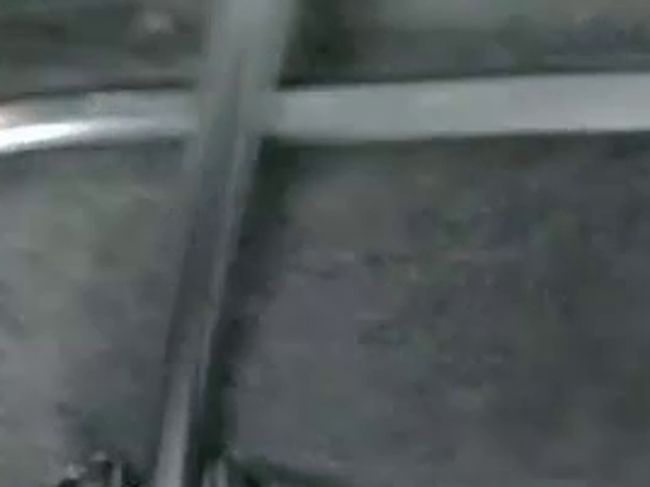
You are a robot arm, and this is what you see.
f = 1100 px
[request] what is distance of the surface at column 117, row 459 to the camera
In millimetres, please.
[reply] 115 mm
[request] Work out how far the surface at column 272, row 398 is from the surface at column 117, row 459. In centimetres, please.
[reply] 1.8 cm
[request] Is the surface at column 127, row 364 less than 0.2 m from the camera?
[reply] Yes
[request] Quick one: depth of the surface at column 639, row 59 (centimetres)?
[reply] 10.0 cm
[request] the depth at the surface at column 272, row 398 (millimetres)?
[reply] 114 mm
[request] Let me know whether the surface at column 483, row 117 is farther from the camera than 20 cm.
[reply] No
